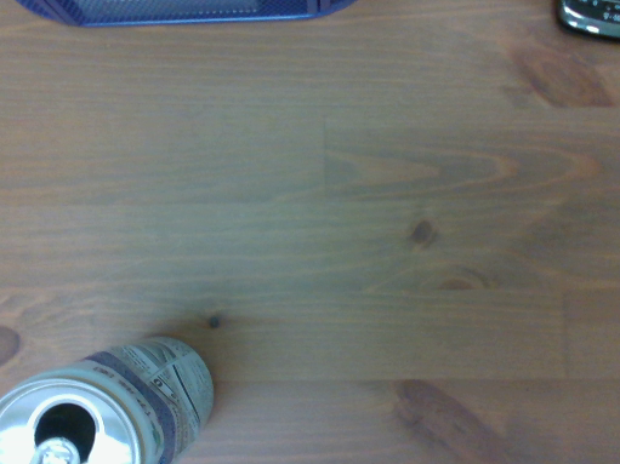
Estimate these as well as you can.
Question: Tell me if the point at (204, 120) is nearer to the camera than 30 centimetres.
A. No B. Yes
Answer: A

Question: Tell me if the point at (373, 310) is nearer to the camera than 88 centimetres.
A. No B. Yes
Answer: B

Question: Tell me if the point at (313, 228) is nearer to the camera than 20 centimetres.
A. No B. Yes
Answer: A

Question: Tell me if the point at (572, 104) is nearer to the camera than 19 centimetres.
A. No B. Yes
Answer: A

